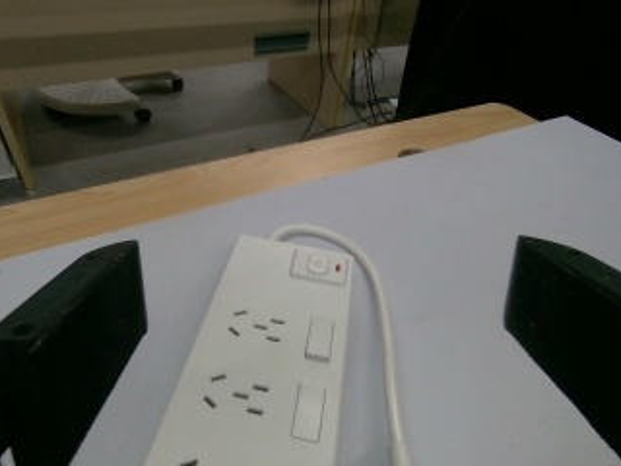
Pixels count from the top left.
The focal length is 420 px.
> Seen from the camera, which is farther off, the point at 266,193 or the point at 472,443?
a: the point at 266,193 b: the point at 472,443
a: the point at 266,193
> Seen from the camera, which is farther off, the point at 125,171 or the point at 406,30?
a: the point at 125,171 b: the point at 406,30
b: the point at 406,30
> Seen from the camera, which is farther off, the point at 257,117 or the point at 261,393?
a: the point at 261,393 b: the point at 257,117
b: the point at 257,117
> What's the 3D distance the point at 266,193 to the point at 257,51?
a: 0.34 metres b: 0.65 metres c: 1.24 metres
c: 1.24 metres
> What distance is the point at 257,51 from the camera at?
a: 1.46 metres b: 2.36 metres
a: 1.46 metres
> How far apart, point to point, are the point at 125,171 and the point at 406,30?
a: 2.68 metres b: 0.25 metres c: 1.22 metres d: 0.56 metres
c: 1.22 metres
> Roughly how far is the point at 257,117 from the point at 472,443 in the actual scene?
a: 1.78 metres b: 1.19 metres
a: 1.78 metres
